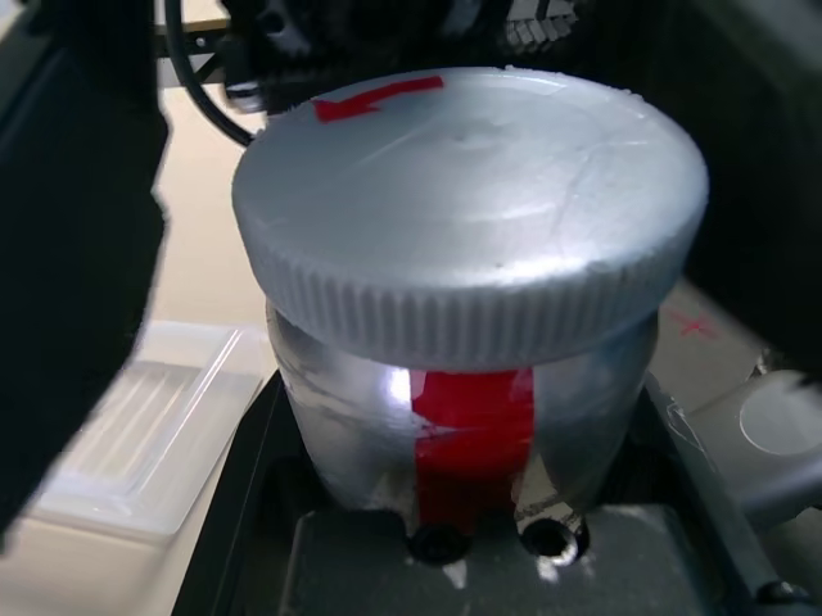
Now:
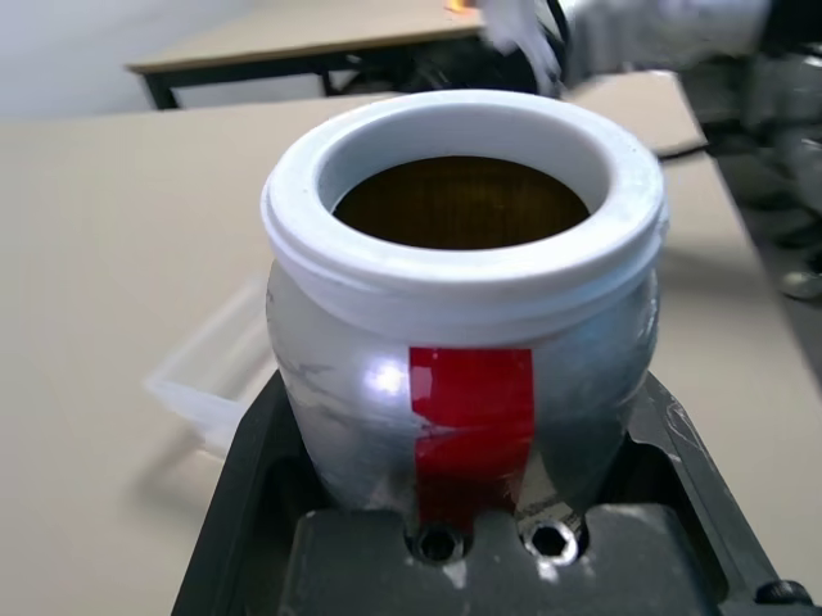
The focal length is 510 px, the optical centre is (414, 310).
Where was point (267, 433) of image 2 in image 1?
on the gripper
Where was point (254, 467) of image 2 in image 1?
on the gripper
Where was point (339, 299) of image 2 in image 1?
moved
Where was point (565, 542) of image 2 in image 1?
on the gripper
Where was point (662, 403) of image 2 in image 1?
on the gripper
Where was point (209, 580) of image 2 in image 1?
on the gripper
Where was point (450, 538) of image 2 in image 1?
on the gripper
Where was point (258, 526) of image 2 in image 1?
on the gripper
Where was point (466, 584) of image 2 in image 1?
on the gripper
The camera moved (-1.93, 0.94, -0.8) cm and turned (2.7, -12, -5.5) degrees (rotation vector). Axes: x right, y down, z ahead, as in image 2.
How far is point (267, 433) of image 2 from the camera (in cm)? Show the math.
Same point in image 1: it moves with the camera, so can't triangulate
Depth by eye: about 8.2 cm
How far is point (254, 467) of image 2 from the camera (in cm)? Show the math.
Same point in image 1: it moves with the camera, so can't triangulate
Depth by eye: about 7.6 cm
